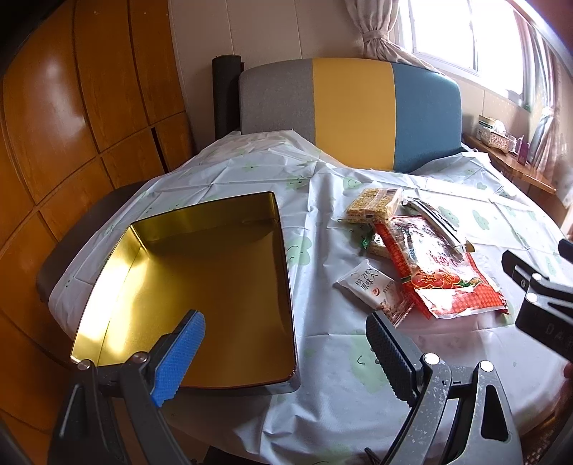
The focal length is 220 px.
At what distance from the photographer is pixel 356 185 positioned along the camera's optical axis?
0.420m

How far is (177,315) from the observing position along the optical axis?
24.9 centimetres

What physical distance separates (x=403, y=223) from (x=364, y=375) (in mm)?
213

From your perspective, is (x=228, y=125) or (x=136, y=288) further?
(x=228, y=125)

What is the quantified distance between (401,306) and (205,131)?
1.543m

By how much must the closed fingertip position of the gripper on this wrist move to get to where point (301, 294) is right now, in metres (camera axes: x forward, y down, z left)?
(0.126, 0.018, -0.020)

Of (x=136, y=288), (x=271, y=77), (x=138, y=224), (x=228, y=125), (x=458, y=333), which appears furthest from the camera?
(x=228, y=125)

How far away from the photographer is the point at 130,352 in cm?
20.8

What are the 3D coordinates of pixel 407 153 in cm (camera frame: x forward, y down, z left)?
(84.2, -44.9, -57.5)

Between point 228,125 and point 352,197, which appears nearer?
point 352,197

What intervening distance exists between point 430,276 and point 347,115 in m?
0.901

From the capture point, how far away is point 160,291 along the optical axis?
0.915 ft

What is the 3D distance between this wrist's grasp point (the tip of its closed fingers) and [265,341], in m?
0.107

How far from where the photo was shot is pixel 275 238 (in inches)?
12.79

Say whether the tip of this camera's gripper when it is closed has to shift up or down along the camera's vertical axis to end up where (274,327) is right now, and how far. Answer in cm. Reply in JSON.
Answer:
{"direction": "down", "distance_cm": 4.9}

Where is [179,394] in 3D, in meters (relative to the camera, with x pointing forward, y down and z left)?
(0.177, 0.154, 0.111)

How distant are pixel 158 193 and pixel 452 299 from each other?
26.48 inches

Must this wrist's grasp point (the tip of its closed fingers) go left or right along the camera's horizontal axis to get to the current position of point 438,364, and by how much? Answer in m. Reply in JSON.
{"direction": "right", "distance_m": 0.060}

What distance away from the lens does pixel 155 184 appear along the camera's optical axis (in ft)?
1.930

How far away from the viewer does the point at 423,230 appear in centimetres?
26.7

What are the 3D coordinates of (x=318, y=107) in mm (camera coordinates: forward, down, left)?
(841, -648, -156)

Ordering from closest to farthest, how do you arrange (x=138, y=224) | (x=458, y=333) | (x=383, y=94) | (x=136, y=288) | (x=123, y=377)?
(x=123, y=377)
(x=458, y=333)
(x=136, y=288)
(x=138, y=224)
(x=383, y=94)

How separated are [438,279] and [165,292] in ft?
1.140

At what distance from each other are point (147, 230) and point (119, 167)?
778 millimetres

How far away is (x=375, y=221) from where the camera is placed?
301 millimetres

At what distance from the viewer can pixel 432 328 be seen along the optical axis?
19.5cm
